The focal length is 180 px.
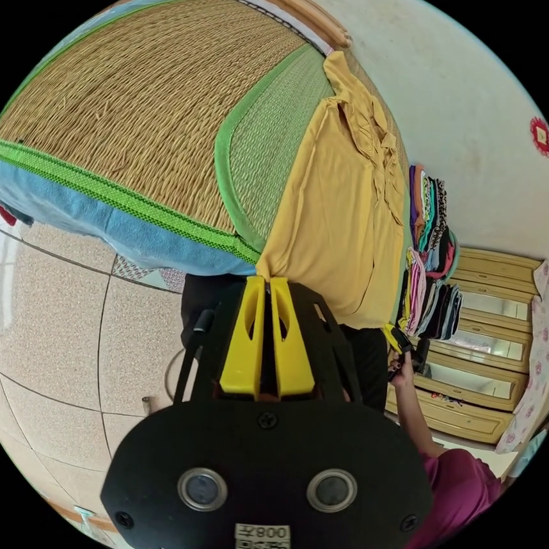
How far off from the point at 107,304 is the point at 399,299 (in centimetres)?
132.3

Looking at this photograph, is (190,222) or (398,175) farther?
(398,175)

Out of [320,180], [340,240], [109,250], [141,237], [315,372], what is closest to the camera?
[315,372]

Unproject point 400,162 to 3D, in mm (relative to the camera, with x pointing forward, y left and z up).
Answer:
(708, -667, 598)

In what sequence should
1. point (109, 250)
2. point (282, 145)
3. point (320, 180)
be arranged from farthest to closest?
1. point (109, 250)
2. point (320, 180)
3. point (282, 145)

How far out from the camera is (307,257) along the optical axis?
0.242 meters

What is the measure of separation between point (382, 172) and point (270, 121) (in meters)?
0.480

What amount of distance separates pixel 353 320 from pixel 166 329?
0.747m

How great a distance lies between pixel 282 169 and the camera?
0.203 m

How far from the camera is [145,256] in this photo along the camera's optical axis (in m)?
0.172

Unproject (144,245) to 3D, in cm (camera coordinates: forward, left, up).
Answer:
(14.8, 12.8, 3.0)

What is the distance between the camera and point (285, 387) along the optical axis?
0.060 metres

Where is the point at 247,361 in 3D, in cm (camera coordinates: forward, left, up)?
(6.8, 1.1, -3.6)

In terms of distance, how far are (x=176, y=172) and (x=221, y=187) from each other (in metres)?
0.044

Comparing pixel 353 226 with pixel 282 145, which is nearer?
pixel 282 145

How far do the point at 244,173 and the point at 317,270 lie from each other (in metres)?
0.167

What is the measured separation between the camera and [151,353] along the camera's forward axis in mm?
645

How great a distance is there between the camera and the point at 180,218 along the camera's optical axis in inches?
5.52

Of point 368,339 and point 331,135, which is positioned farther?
point 368,339

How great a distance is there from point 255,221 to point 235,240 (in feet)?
0.101

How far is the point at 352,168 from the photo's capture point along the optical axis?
33.4 cm

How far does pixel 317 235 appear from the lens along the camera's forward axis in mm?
257

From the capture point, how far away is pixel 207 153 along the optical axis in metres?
0.145
